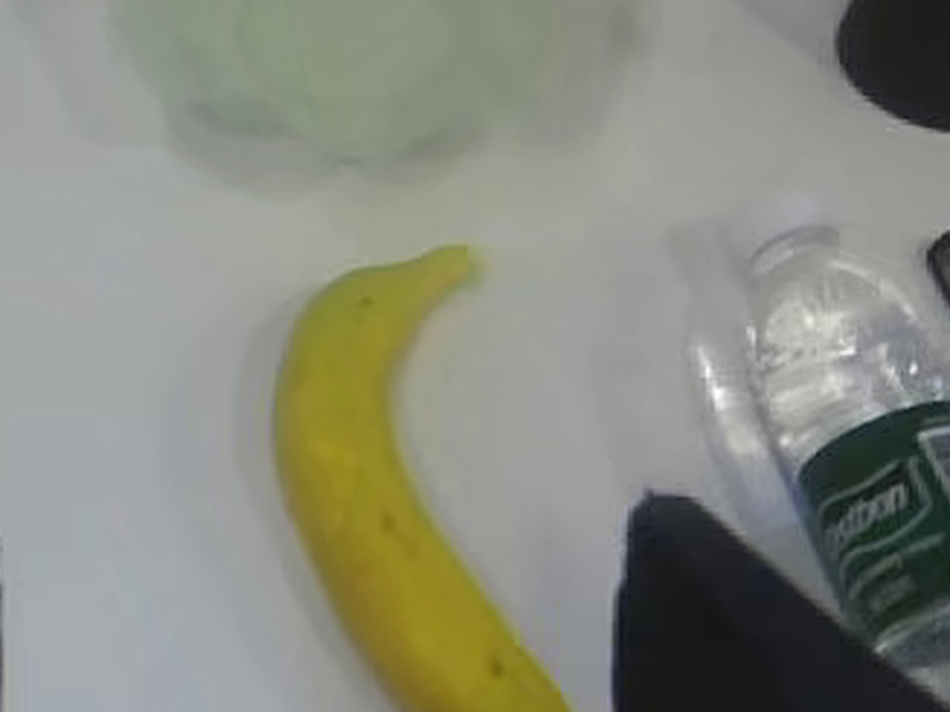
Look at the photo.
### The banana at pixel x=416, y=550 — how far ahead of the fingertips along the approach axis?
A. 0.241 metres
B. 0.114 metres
A

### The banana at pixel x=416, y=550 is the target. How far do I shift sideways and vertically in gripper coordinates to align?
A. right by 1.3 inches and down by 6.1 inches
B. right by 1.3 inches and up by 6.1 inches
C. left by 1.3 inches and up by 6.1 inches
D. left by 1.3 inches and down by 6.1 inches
A

